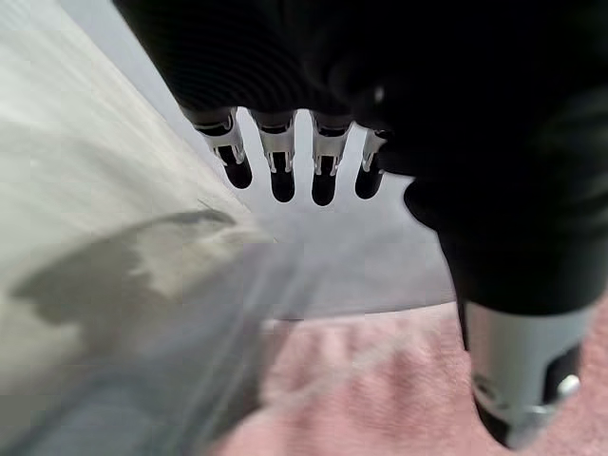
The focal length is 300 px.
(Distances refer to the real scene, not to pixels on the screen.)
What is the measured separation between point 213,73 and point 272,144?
64 millimetres

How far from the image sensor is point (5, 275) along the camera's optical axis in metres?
0.10

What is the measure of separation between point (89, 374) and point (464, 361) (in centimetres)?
20.8

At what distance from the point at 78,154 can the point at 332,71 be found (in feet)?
0.55

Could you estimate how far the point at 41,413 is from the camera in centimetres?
9.7

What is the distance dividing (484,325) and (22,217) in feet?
0.53

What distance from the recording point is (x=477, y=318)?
63 mm

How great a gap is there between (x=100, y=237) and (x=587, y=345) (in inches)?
10.19

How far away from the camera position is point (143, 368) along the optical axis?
0.403 ft

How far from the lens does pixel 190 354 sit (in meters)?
0.14

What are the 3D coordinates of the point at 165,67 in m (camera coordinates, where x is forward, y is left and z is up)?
(0.074, 0.036, 0.044)

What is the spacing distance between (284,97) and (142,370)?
0.12 metres

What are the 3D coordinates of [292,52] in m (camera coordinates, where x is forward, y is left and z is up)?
(0.062, 0.004, 0.040)

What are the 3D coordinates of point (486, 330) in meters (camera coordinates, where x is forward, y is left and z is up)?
(0.062, -0.037, -0.018)

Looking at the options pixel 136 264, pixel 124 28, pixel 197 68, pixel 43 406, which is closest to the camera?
pixel 197 68

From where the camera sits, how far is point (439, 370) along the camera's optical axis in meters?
0.20

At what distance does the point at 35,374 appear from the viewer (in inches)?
3.84

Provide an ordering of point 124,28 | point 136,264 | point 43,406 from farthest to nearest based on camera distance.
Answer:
1. point 124,28
2. point 136,264
3. point 43,406

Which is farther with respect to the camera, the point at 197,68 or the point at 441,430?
the point at 441,430

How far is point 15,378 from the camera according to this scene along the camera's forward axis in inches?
3.69

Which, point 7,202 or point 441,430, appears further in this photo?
point 441,430

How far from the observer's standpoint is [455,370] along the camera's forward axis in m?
0.20

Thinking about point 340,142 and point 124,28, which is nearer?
point 340,142
